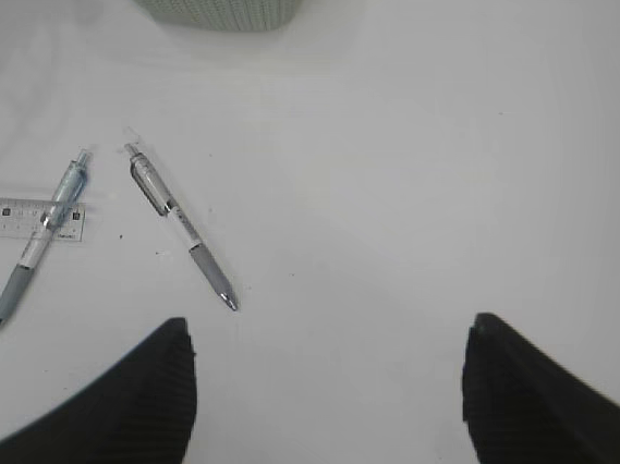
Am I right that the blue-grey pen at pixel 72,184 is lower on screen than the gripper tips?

no

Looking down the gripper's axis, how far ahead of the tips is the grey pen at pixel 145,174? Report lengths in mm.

283 mm

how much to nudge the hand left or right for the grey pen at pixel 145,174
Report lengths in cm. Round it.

left: 13 cm

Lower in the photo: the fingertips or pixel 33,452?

pixel 33,452

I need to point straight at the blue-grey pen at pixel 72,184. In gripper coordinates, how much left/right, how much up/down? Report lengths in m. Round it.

left: 0.19 m and down: 0.07 m

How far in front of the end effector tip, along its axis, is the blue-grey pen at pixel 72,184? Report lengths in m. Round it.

0.29 m

